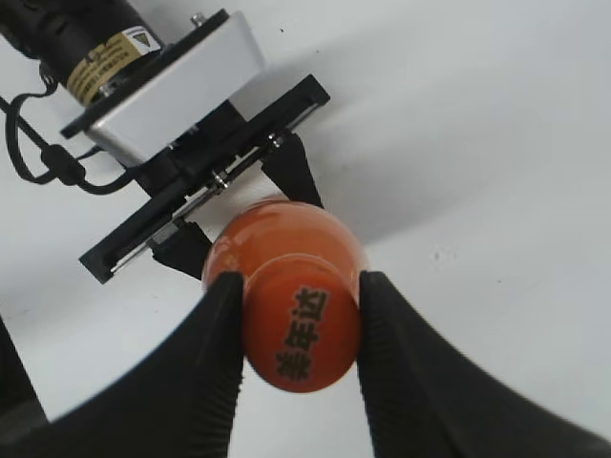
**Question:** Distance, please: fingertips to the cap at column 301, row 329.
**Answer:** about 13 millimeters

